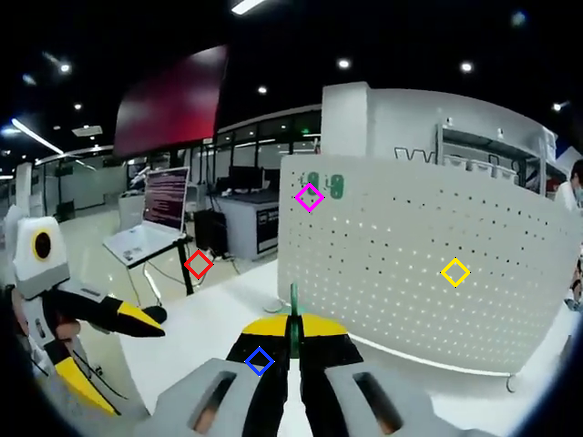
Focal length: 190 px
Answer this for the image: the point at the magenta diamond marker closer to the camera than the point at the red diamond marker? Yes.
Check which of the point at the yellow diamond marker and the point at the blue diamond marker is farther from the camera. point at the yellow diamond marker
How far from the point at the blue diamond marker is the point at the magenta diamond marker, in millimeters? 341
